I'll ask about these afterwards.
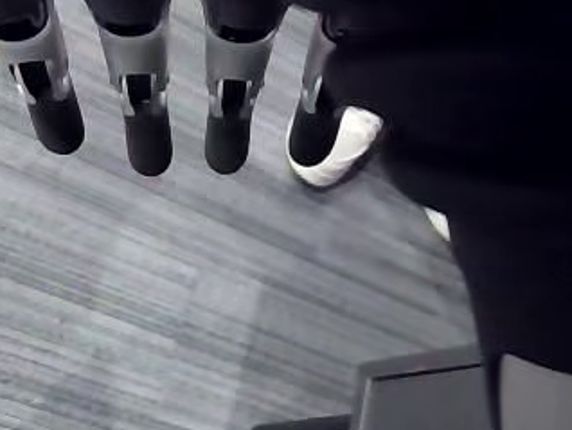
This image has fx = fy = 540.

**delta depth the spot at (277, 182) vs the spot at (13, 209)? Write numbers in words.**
seven inches

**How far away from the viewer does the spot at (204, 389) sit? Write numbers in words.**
twenty-six inches

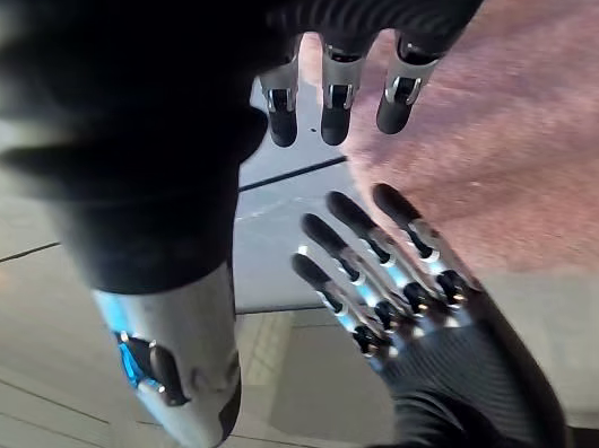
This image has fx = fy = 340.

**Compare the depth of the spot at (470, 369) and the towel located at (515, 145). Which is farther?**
the towel located at (515, 145)

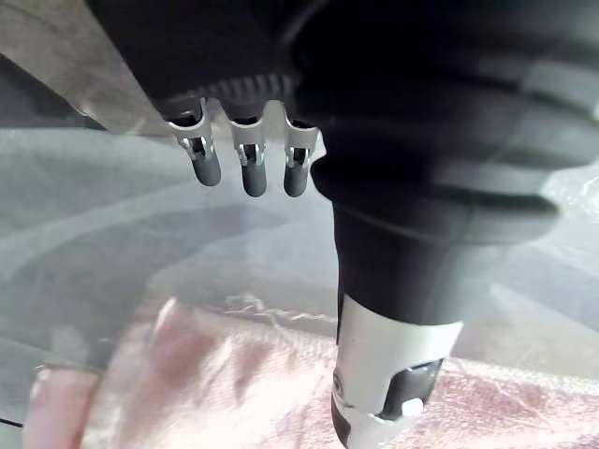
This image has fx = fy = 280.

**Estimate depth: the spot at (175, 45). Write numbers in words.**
three inches

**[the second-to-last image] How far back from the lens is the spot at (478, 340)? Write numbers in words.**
seven inches

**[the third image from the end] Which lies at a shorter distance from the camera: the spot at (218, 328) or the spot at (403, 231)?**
the spot at (218, 328)

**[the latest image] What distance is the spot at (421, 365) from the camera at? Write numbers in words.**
three inches

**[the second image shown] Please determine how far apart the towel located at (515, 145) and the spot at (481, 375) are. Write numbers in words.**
five inches

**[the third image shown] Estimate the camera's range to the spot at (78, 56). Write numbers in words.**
five inches

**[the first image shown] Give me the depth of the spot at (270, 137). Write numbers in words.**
thirty-two inches

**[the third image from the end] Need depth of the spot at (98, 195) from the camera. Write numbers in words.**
twenty-six inches

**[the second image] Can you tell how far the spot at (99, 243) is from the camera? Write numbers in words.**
two inches

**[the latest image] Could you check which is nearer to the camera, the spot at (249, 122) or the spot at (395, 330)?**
the spot at (395, 330)

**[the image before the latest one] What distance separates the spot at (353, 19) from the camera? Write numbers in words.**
three inches

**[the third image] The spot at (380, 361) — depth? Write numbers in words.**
three inches

